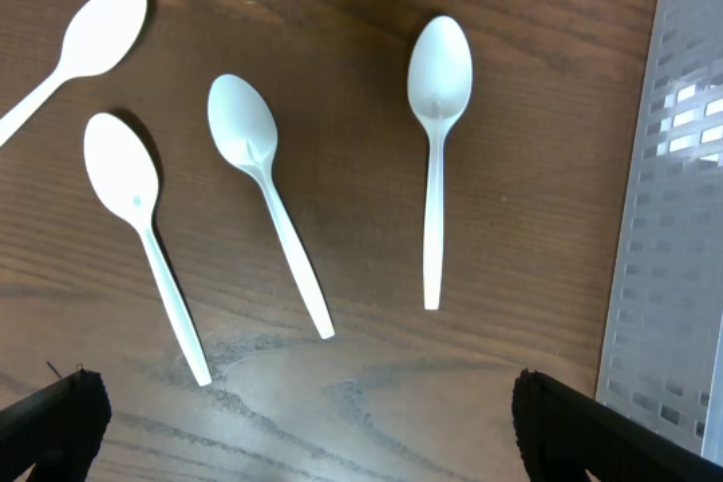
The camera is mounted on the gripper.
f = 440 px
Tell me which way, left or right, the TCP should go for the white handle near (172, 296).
left

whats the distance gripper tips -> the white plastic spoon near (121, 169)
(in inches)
8 in

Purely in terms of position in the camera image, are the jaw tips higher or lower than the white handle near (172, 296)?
lower

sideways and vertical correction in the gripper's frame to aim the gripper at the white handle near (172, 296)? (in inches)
left 3 in, down 3 in

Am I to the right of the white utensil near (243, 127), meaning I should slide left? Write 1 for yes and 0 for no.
1

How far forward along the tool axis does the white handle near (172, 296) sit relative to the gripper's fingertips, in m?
0.15 m

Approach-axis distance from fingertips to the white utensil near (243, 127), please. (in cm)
19 cm

